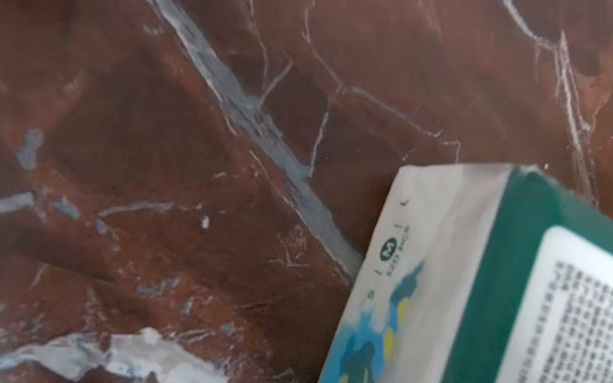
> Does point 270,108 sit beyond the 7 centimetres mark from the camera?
Yes.
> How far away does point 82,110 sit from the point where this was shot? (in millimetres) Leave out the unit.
109
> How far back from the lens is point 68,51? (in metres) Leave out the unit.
0.108
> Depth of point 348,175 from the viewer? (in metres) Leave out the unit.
0.132
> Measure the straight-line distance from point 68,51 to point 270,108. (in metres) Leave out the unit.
0.046
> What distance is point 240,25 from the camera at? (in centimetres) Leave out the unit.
12.1
